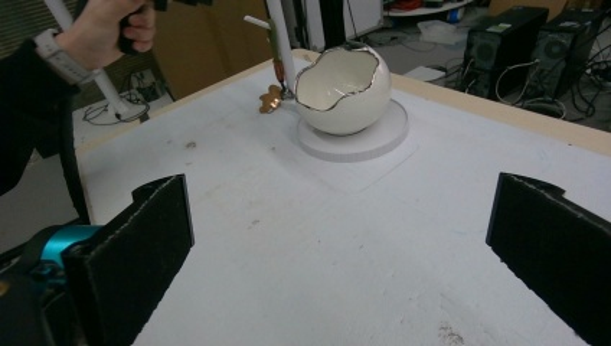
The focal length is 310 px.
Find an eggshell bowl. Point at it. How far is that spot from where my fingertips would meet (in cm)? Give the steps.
Where the fingertips would meet: at (329, 191), depth ≈ 11.2 cm
Eggshell bowl: at (342, 85), depth ≈ 47.2 cm
Ahead = object depth - fingertip depth = 47.2 - 11.2 = 36.0 cm
Right of the fingertips ≈ 4.7 cm
Down from the fingertips ≈ -13.7 cm
Distance = √(ahead² + right² + down²) = √(36.0² + 4.7² + (-13.7)²) = 38.8 cm
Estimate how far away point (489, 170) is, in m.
0.363
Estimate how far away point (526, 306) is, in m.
0.246
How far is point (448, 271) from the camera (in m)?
0.280
